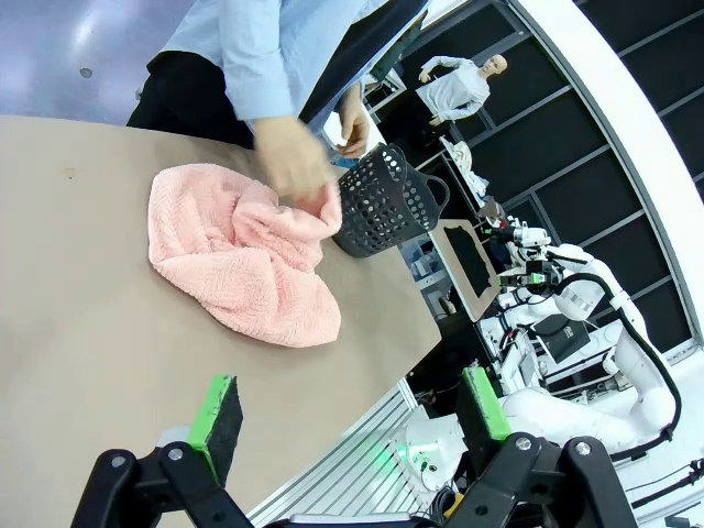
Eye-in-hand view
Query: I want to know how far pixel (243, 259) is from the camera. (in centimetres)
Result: around 54.4 cm
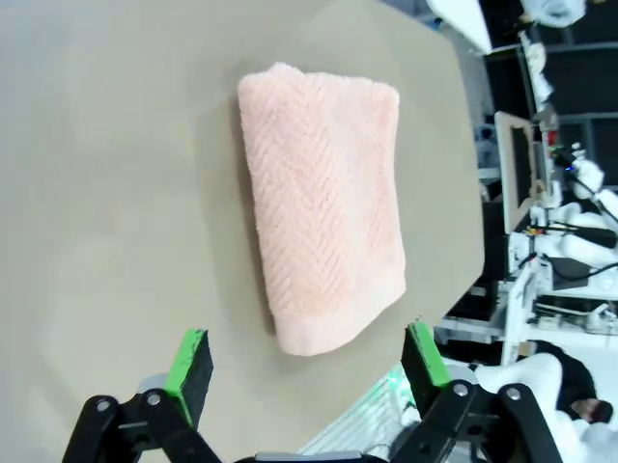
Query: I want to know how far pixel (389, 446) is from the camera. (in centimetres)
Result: around 80.8 cm
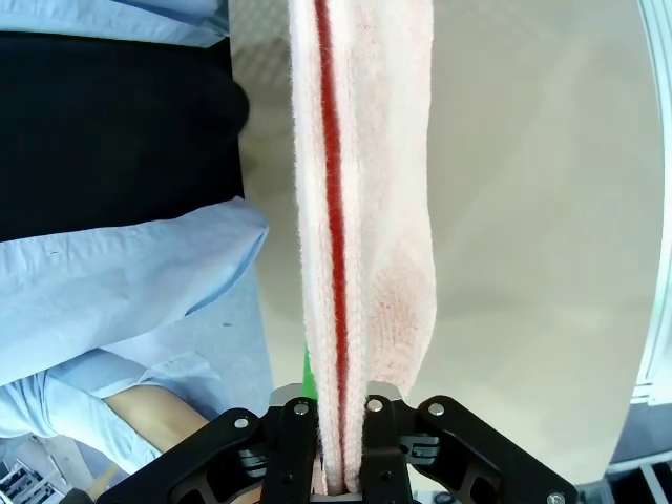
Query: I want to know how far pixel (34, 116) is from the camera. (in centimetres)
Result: around 24.5 cm
